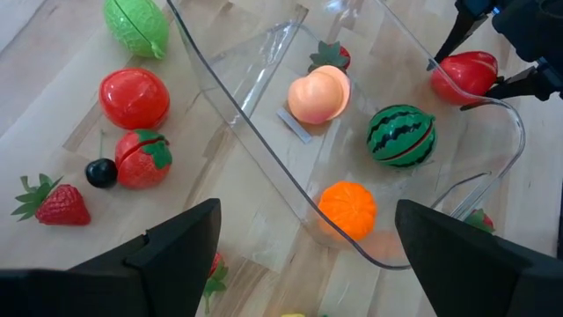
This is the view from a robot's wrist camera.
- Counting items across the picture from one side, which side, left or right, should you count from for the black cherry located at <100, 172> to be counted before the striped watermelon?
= left
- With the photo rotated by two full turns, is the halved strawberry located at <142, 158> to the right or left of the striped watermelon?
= left
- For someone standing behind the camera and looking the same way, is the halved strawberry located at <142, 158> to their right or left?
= left
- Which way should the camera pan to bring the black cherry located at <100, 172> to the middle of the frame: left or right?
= left
